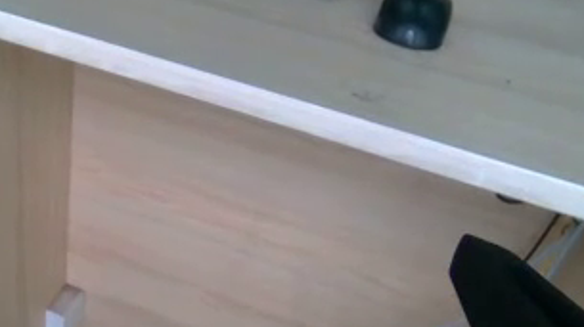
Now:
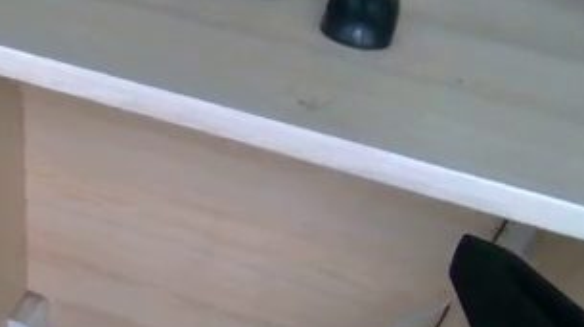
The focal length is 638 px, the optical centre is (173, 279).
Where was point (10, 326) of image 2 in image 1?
[48, 316]
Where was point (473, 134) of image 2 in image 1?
[522, 131]
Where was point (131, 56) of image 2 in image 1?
[195, 47]
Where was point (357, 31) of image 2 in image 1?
[409, 32]
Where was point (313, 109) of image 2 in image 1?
[367, 102]
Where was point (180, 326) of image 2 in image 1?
[214, 323]
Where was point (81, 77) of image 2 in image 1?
[149, 64]
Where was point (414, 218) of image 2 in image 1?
[453, 225]
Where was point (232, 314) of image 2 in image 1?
[266, 314]
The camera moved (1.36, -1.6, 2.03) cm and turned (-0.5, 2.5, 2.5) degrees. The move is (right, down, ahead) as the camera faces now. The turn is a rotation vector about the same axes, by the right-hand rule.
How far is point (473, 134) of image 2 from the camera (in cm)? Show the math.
Same point in image 1: (522, 131)
Lens distortion: small
Without the rotation = (522, 131) rotated by (0.5, -2.5, -2.5) degrees = (481, 114)
Parallax in y = 114 - 134 = -20 px
Pixels from centre = 114 - 279 = -165 px
Depth = (focal length · move down - pixels from centre · move ahead) / parallax = (638 · (-1.6) - (-165) · 2.03) / (-20) = (-1020.8 - (-334.95)) / (-20) = -685.85 / (-20) = 34.3 cm
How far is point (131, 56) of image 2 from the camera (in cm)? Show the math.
Same point in image 1: (195, 47)
Lens distortion: small
Without the rotation = (195, 47) rotated by (0.5, -2.5, -2.5) degrees = (157, 41)
Parallax in x = 157 - 131 = 26 px
Pixels from centre = 157 - 173 = -16 px
Depth = (focal length · move right - pixels from centre · move ahead) / parallax = (638 · 1.36 - (-16) · 2.03) / 26 = (867.68 - (-32.48)) / 26 = 900.16 / 26 = 34.6 cm
